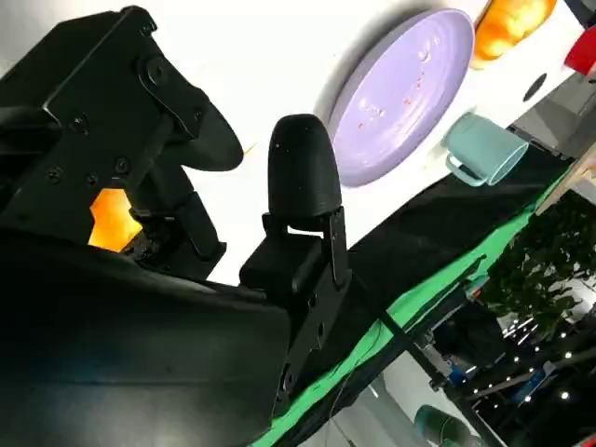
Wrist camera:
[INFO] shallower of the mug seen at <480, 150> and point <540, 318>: the mug seen at <480, 150>
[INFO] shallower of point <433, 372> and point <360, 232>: point <360, 232>
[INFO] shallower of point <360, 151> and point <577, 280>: point <360, 151>
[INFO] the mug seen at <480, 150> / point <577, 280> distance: 4.238 metres
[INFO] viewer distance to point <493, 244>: 1.079 metres
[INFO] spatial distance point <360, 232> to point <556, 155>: 0.818 metres
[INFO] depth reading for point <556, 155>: 1.043 metres
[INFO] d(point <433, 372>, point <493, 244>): 0.485 metres
